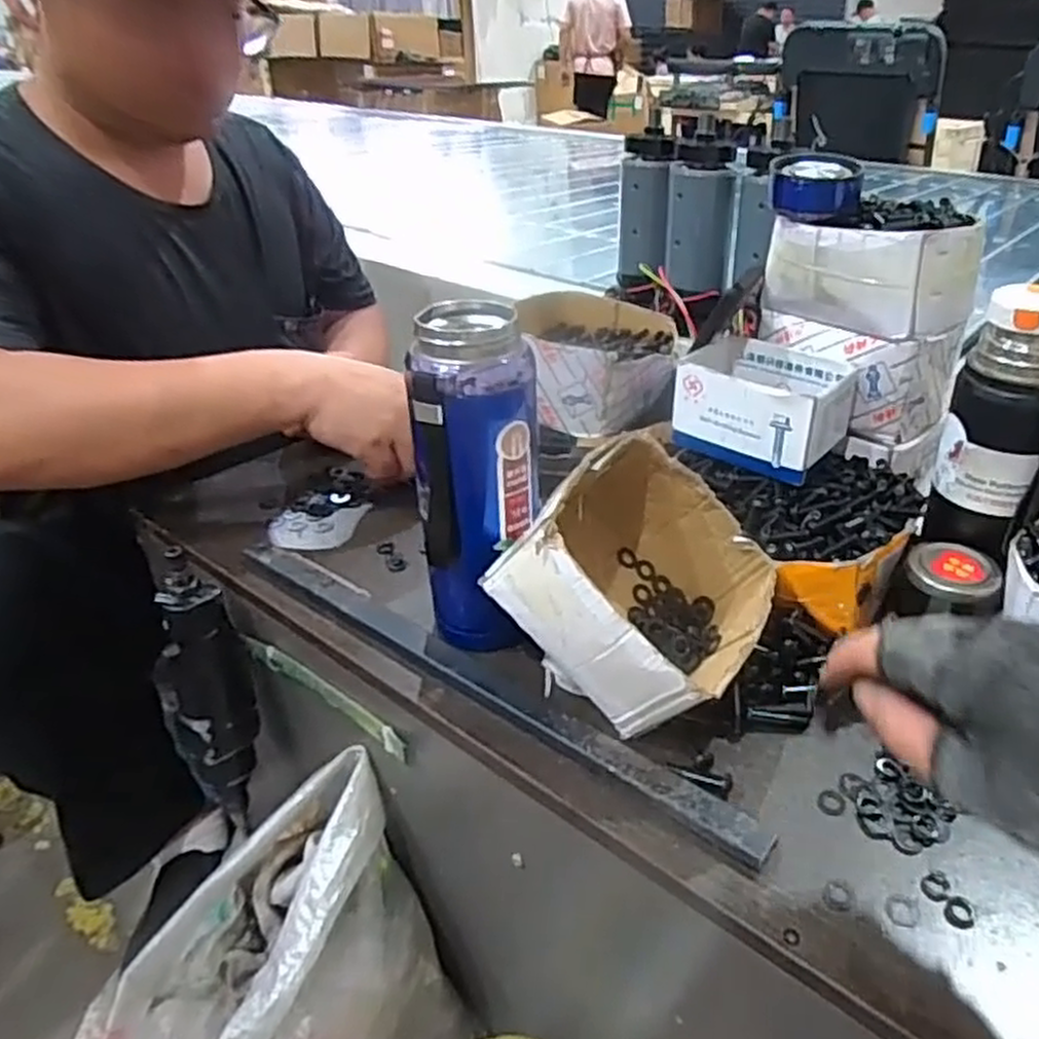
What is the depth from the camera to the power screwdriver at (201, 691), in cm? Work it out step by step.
Edges: (188, 561), (234, 834)
True size parallel to the image plane ≈ 21.6 cm
Apparent size = √((234 - 188)² + (834 - 561)²) = 277 px
Focal length ≈ 780 px
Depth = focal length × true size / apparent size = 780 × 21.6 / 277 = 60.8 cm
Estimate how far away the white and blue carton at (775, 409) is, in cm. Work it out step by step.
Edges: (675, 384), (847, 431)
True size parallel to the image plane ≈ 13.9 cm
Apparent size = √((847 - 675)² + (431 - 384)²) = 178 px
Depth = focal length × true size / apparent size = 780 × 13.9 / 178 = 60.9 cm
